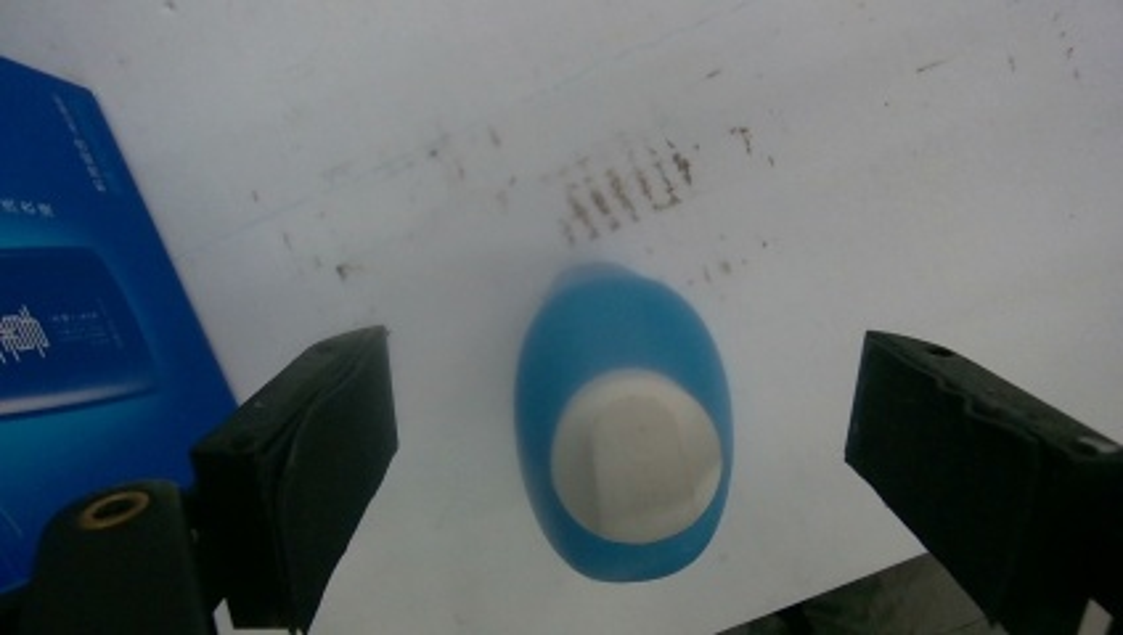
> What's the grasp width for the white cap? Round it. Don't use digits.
three centimetres
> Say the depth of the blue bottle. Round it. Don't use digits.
eleven centimetres
